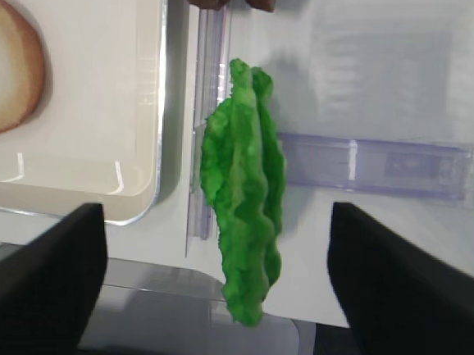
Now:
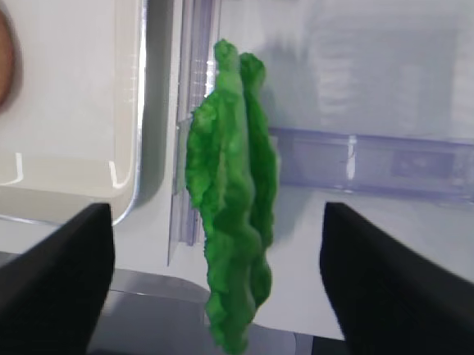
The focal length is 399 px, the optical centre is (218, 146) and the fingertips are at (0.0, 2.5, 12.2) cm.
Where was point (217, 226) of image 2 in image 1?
[237, 215]
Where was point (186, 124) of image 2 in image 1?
[201, 129]
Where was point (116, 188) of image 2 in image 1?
[136, 187]
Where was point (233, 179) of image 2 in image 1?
[251, 177]
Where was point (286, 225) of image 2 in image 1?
[290, 221]
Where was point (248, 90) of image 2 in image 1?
[259, 102]
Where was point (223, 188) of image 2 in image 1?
[237, 185]
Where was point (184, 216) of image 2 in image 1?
[198, 213]
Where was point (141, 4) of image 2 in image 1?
[161, 22]
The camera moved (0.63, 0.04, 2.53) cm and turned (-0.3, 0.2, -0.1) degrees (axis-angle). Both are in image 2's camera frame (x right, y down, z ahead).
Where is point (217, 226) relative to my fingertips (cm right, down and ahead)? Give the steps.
Match in image 1: (237, 215)
Lens distortion: small
Without the rotation = (237, 215) rotated by (0.3, -0.2, 0.1) degrees = (235, 213)
Parallax in x = 235 - 217 = 18 px
Pixels from centre = 235 - 218 = 17 px
Depth = (focal length * move right - pixels from centre * move ahead) / parallax = (399 * 0.63 - 17 * 2.53) / 18 = (251.37 - 43.01) / 18 = 208.36 / 18 = 11.6 cm
Right of the camera = (x - centre x) * depth / focal length = (217 - 218) * 11.6 / 399 = 0.0 cm
Down from the camera = (y - centre y) * depth / focal length = (226 - 146) * 11.6 / 399 = 2.3 cm
From the fingertips = (right, down, depth) - fingertips = (0.0, 2.3, 11.6) - (0.0, 2.5, 12.2) = (0.0, -0.2, -0.6) cm
Between the fingers? yes
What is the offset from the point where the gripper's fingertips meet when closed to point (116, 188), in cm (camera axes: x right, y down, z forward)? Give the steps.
Match in image 1: (136, 187)
Lens distortion: small
Without the rotation = (136, 187) rotated by (0.3, -0.2, 0.1) degrees = (135, 185)
Parallax in x = 135 - 116 = 19 px
Pixels from centre = 135 - 218 = -83 px
Depth = (focal length * move right - pixels from centre * move ahead) / parallax = (399 * 0.63 - (-83) * 2.53) / 19 = (251.37 - (-209.99)) / 19 = 461.36 / 19 = 24.3 cm
Right of the camera = (x - centre x) * depth / focal length = (116 - 218) * 24.3 / 399 = -6.2 cm
Down from the camera = (y - centre y) * depth / focal length = (188 - 146) * 24.3 / 399 = 2.6 cm
From the fingertips = (right, down, depth) - fingertips = (-6.2, 2.6, 24.3) - (0.0, 2.5, 12.2) = (-6.2, 0.1, 12.1) cm
Between the fingers? no
